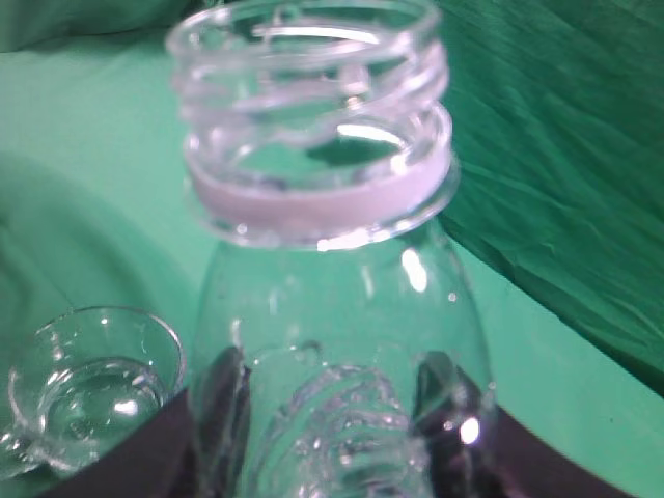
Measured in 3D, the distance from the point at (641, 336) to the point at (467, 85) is 29.5 centimeters.
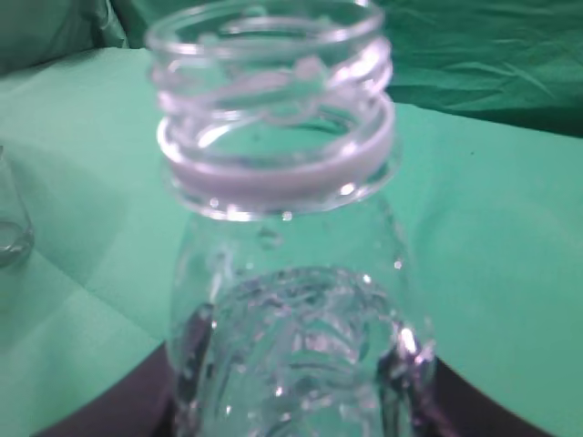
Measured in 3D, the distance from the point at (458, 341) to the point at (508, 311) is 3.6 centimeters.
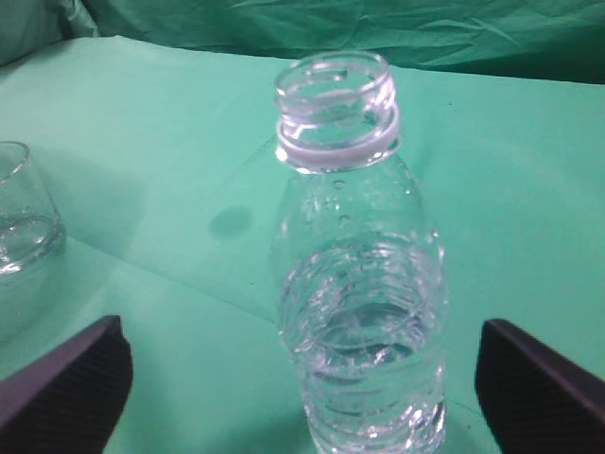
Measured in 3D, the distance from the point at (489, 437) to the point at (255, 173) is 27.2 centimeters.
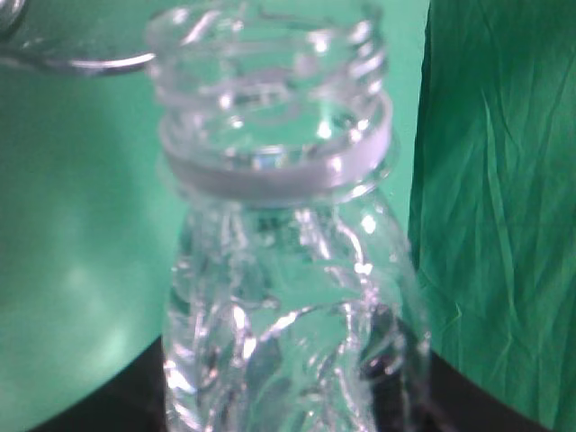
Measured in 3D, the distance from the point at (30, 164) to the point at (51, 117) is 1.6 centimeters.
